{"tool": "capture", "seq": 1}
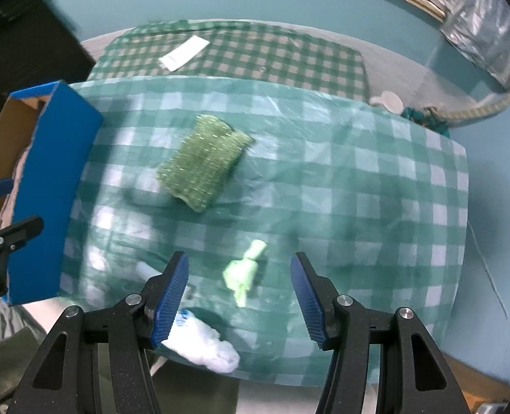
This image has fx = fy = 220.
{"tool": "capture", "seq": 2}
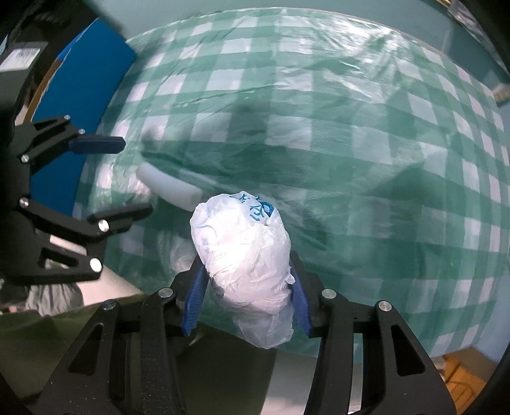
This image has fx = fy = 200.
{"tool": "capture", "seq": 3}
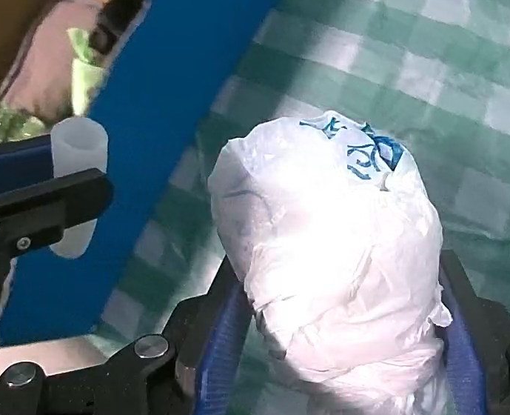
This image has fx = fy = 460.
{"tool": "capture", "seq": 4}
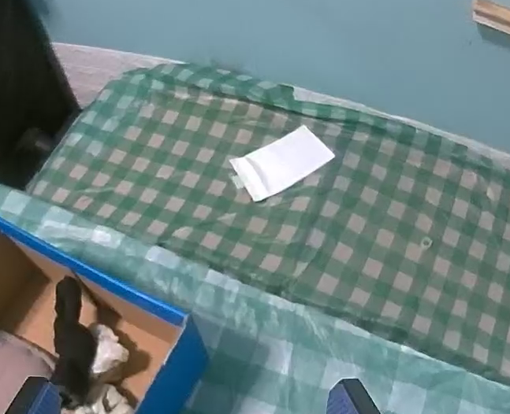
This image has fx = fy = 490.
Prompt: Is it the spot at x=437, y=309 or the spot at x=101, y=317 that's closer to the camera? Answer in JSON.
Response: {"estimate": "spot at x=101, y=317"}

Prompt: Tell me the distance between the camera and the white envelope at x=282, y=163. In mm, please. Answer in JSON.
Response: {"estimate_mm": 960}

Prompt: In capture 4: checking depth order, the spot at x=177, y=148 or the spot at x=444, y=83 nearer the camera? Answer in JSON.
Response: {"estimate": "spot at x=444, y=83"}

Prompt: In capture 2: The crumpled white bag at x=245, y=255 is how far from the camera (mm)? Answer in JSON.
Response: {"estimate_mm": 84}

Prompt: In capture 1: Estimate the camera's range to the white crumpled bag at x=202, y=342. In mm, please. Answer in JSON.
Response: {"estimate_mm": 188}

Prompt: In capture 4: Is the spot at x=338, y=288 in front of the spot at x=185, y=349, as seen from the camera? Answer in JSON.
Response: {"estimate": false}

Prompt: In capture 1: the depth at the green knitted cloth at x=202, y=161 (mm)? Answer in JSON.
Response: {"estimate_mm": 241}

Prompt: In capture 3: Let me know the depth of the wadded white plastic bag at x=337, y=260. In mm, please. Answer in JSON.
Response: {"estimate_mm": 84}

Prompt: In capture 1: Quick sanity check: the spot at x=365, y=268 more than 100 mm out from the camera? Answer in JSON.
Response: {"estimate": true}

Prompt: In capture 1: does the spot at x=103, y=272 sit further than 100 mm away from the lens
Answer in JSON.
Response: {"estimate": true}

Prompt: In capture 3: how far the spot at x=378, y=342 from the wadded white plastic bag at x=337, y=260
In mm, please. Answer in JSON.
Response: {"estimate_mm": 19}

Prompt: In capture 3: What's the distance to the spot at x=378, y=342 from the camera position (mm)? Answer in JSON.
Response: {"estimate_mm": 85}

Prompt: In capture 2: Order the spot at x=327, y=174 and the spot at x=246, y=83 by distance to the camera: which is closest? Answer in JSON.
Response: {"estimate": "spot at x=327, y=174"}

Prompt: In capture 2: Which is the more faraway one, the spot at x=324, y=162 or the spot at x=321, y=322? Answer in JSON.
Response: {"estimate": "spot at x=324, y=162"}

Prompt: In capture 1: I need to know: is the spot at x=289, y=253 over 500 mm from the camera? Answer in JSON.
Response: {"estimate": false}

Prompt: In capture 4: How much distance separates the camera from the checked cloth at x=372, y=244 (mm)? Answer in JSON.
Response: {"estimate_mm": 851}

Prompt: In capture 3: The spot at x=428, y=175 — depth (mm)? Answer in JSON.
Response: {"estimate_mm": 260}

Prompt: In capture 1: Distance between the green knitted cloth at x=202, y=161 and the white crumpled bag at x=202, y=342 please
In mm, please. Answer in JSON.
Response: {"estimate_mm": 194}

